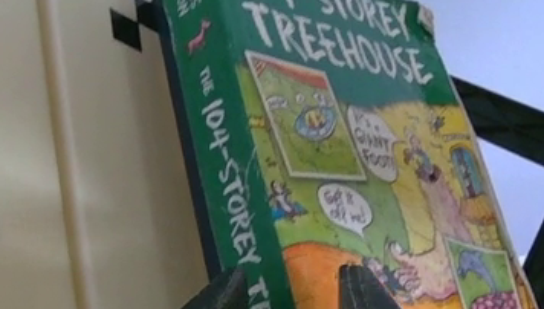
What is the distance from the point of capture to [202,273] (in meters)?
0.202

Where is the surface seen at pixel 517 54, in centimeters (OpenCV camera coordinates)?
(20.4, -8.3, 54.0)

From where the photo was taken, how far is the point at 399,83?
0.252 m

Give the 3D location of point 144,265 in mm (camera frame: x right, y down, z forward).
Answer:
(-35, 31, 186)

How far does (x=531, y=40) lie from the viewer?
1.722ft

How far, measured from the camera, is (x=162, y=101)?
0.747 ft

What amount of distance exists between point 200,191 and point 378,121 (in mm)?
65

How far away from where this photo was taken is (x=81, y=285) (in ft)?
0.550

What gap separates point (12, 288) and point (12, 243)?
1.1 centimetres

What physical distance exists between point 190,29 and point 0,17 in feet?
0.169

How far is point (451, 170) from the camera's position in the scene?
0.247 m

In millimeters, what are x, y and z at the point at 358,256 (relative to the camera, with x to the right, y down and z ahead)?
(24, 29, 184)

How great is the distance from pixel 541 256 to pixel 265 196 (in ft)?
0.714

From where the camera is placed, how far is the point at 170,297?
7.36 inches

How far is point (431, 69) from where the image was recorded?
0.912ft

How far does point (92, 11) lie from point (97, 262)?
0.088 metres

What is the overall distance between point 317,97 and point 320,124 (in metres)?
0.011

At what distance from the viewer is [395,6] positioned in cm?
28.5
